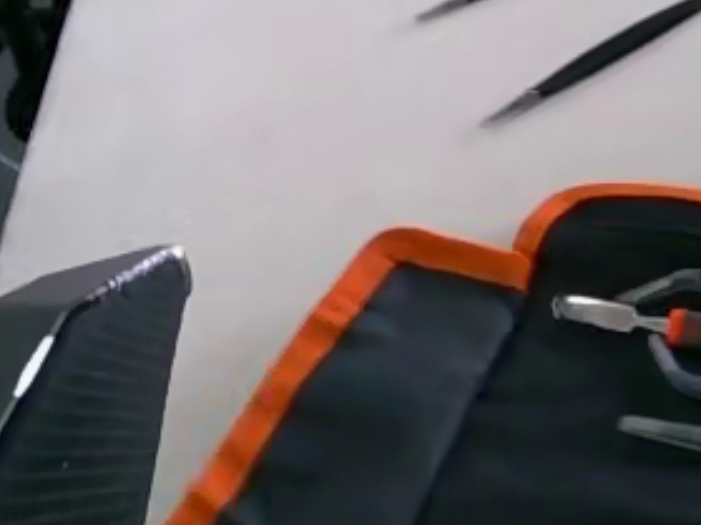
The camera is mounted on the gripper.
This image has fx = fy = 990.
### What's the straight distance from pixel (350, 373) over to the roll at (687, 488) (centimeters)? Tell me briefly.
Going straight from pixel (350, 373) to the roll at (687, 488) covers 9.3 cm.

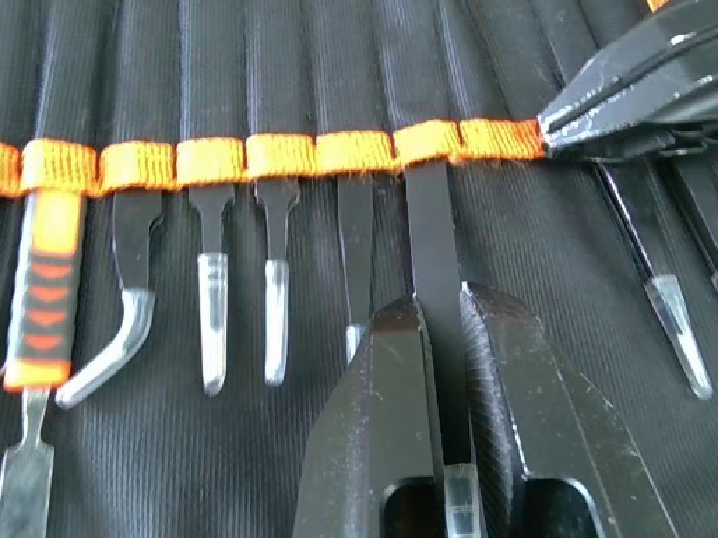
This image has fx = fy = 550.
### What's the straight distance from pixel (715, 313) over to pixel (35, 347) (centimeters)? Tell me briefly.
Going straight from pixel (715, 313) to pixel (35, 347) covers 13.7 cm.

